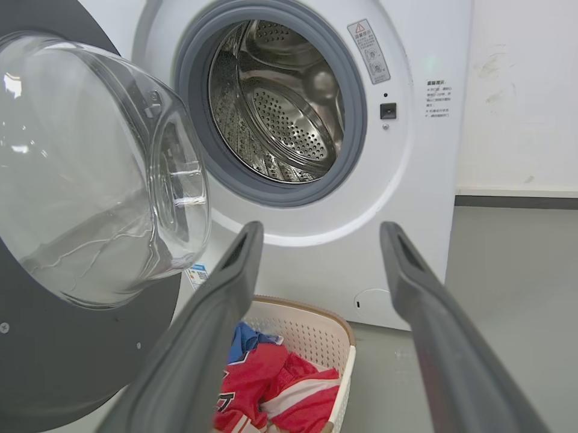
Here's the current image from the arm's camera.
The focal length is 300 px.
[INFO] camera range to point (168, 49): 50 cm
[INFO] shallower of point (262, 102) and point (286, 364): point (286, 364)
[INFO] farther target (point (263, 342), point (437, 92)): point (263, 342)
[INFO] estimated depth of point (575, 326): 56 cm
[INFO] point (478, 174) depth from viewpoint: 95 cm
